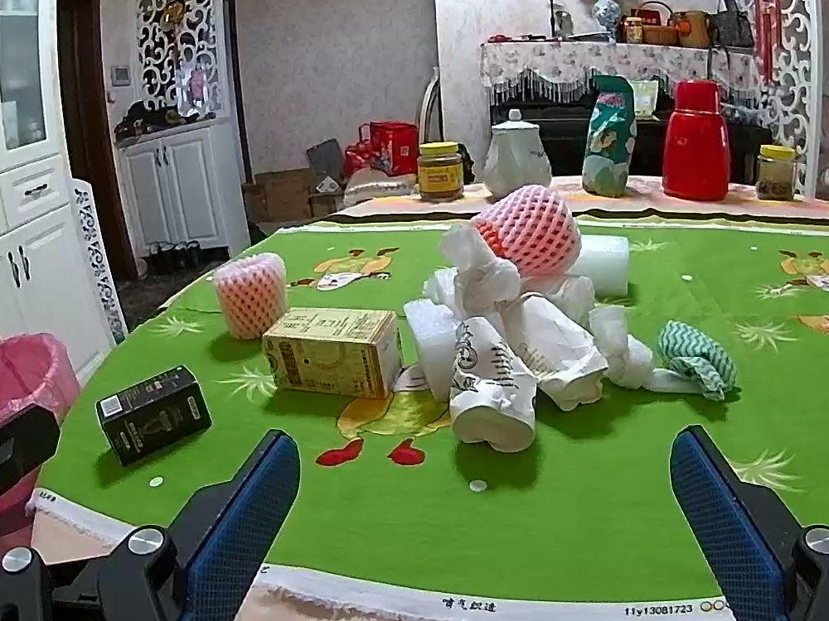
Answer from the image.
For the white tissue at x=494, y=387 to end up at the box at x=324, y=349, does it shift right or left? Answer in JSON. Answer: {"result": "left"}
Is the white tissue less than 12 centimeters wide from edge to edge? Answer in JSON. Answer: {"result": true}
